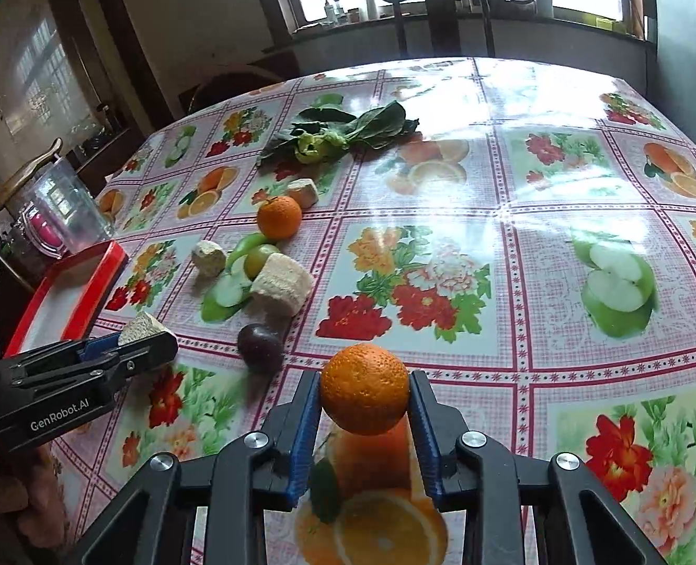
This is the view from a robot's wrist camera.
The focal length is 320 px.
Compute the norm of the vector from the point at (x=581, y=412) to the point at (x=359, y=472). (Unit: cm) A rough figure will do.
Roughly 10 centimeters in a straight line.
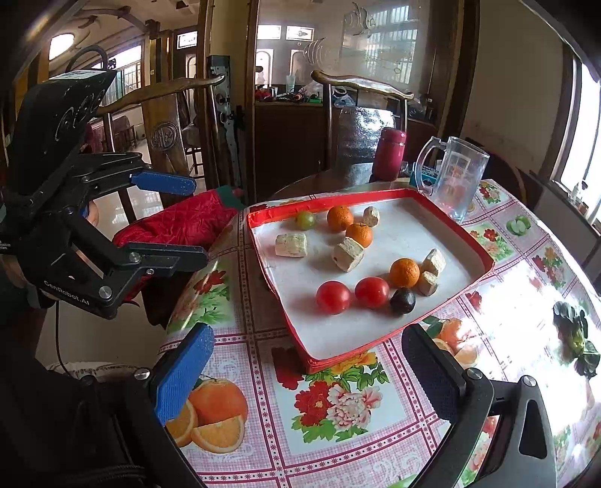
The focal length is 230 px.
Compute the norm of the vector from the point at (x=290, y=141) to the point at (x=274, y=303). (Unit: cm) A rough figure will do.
Roughly 111 centimeters in a straight line.
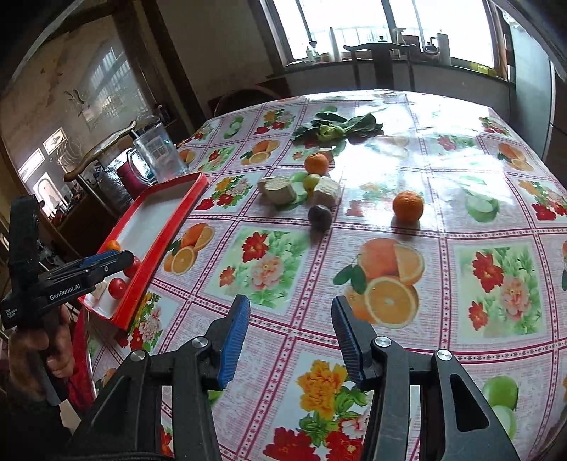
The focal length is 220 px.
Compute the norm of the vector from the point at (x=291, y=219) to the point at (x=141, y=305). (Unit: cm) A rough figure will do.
Roughly 23 centimeters in a straight line.
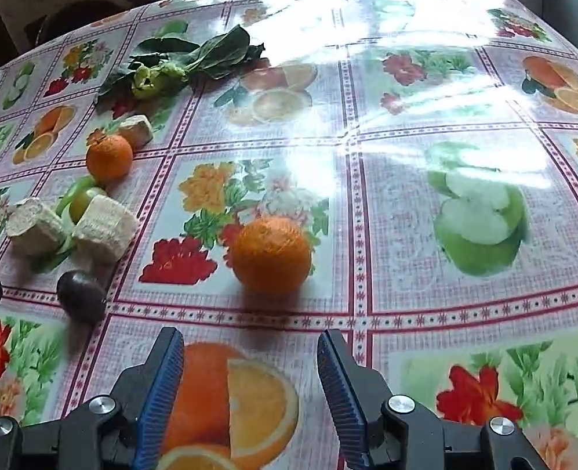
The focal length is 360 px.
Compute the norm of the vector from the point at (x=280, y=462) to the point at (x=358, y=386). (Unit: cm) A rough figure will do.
Roughly 5 centimeters in a straight line.
